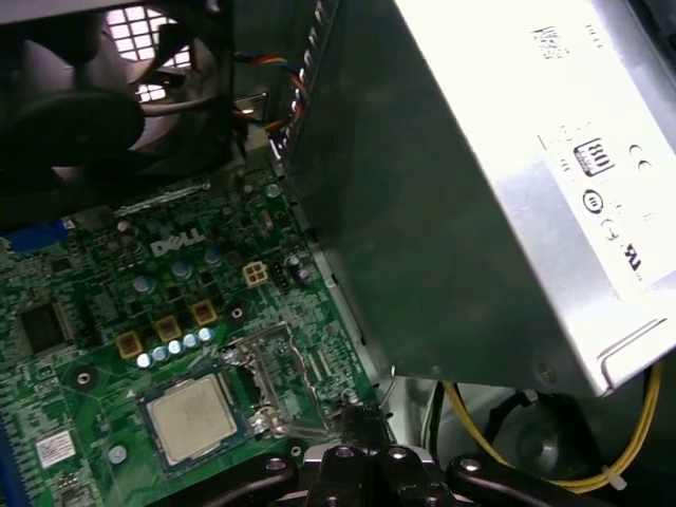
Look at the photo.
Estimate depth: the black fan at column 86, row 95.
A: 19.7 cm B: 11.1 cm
B
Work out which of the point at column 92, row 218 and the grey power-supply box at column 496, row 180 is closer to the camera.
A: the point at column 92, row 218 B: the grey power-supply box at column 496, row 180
B
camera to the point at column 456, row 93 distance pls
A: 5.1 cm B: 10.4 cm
B
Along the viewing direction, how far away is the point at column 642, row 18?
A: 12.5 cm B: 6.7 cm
A
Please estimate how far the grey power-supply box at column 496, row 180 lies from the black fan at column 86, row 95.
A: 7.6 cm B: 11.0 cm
B
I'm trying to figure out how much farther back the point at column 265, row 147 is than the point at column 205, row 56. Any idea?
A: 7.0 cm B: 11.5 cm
A
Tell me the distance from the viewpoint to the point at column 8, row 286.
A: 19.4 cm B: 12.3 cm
A
